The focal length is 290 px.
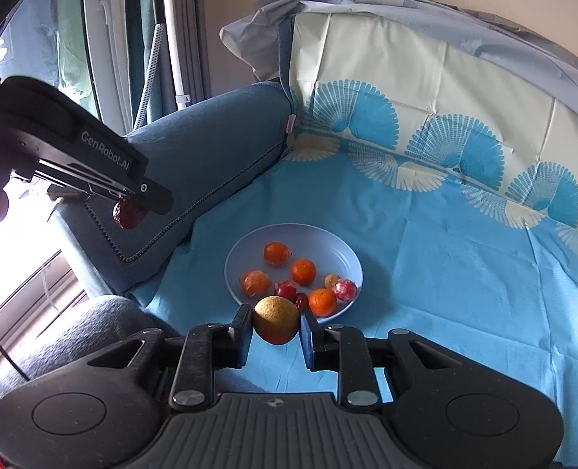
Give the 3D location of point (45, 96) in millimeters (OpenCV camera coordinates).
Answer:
(-89, -53, 72)

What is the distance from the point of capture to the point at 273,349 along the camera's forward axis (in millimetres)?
339

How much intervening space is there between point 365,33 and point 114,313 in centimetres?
78.1

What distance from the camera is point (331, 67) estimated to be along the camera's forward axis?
2.199ft

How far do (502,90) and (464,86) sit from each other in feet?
0.339

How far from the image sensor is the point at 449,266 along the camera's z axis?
1.489 feet

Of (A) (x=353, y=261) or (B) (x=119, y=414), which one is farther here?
(A) (x=353, y=261)

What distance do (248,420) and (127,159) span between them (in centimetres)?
13.0

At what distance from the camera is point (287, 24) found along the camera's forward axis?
659 mm

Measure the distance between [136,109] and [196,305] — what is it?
889 mm

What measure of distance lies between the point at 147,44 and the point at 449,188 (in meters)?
0.981

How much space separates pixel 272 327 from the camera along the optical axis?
0.122 metres

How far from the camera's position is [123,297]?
34.1 centimetres

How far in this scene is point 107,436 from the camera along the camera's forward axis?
3.7 centimetres

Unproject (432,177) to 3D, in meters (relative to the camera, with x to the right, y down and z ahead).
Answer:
(0.356, -0.144, 0.663)

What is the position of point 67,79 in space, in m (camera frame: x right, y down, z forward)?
(-1.099, -0.798, 1.012)

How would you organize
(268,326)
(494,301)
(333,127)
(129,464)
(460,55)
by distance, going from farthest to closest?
(333,127) → (460,55) → (494,301) → (268,326) → (129,464)

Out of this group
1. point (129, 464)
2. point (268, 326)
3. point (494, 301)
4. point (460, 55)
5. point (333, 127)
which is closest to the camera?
point (129, 464)

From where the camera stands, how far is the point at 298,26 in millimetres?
652

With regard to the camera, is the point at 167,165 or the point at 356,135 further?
the point at 356,135

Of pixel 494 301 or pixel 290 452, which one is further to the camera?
pixel 494 301

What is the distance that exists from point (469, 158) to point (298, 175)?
438 mm

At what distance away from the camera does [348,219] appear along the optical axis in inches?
21.46
